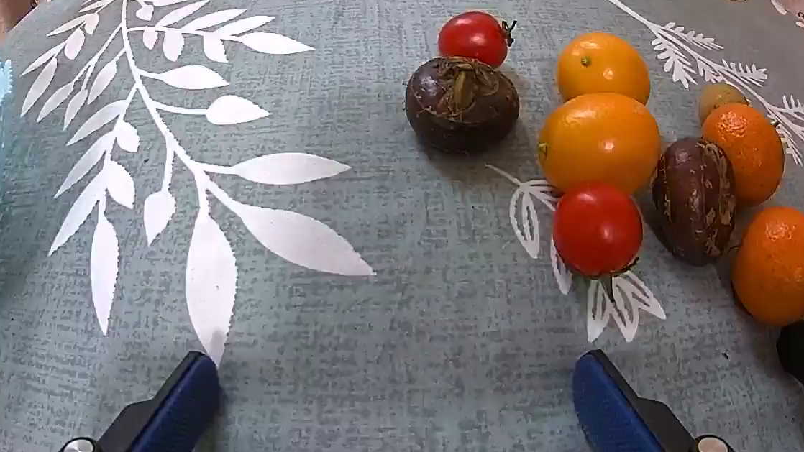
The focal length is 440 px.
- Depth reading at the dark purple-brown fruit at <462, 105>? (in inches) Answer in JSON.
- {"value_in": 5.6}
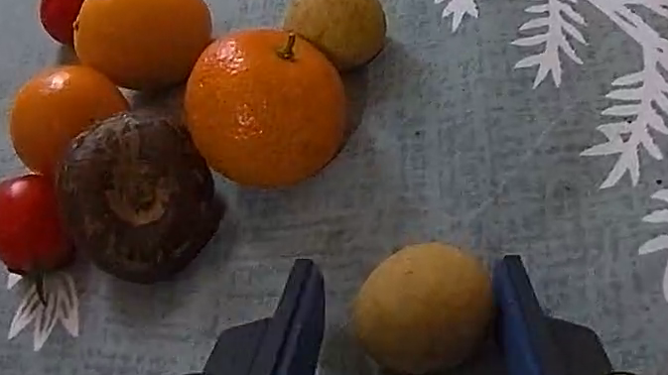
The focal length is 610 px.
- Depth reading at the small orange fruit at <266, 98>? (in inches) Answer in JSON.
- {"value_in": 5.4}
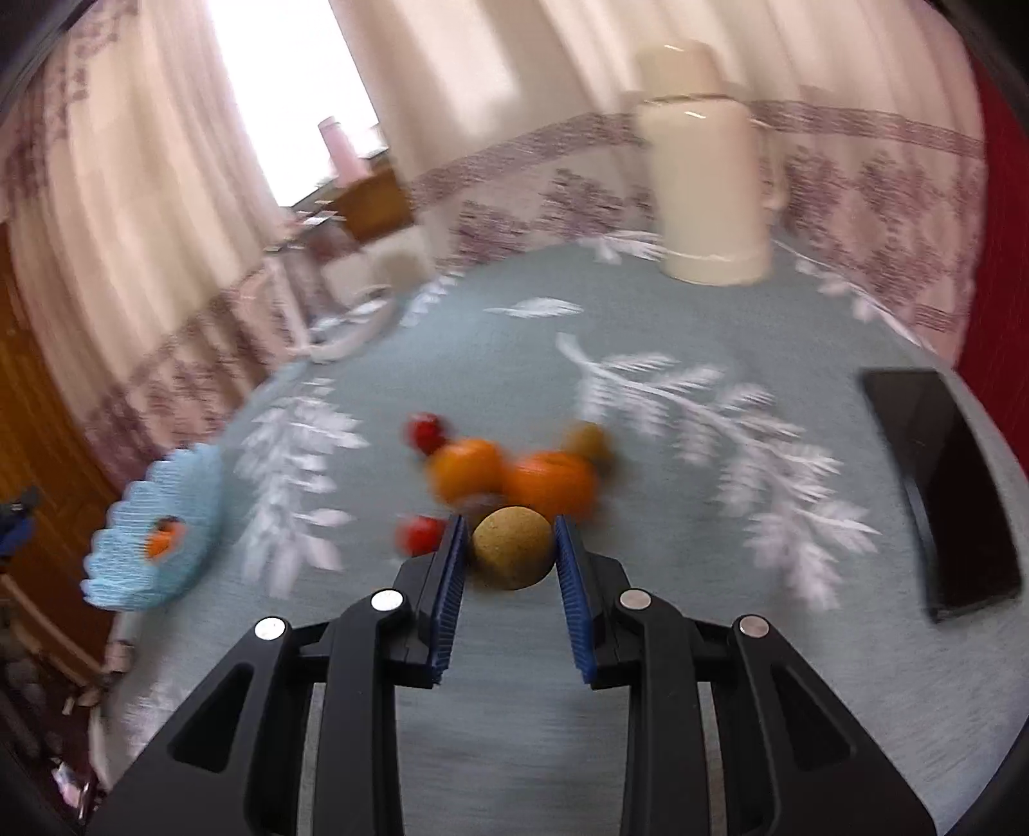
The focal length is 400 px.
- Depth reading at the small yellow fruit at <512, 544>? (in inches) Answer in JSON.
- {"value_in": 4.3}
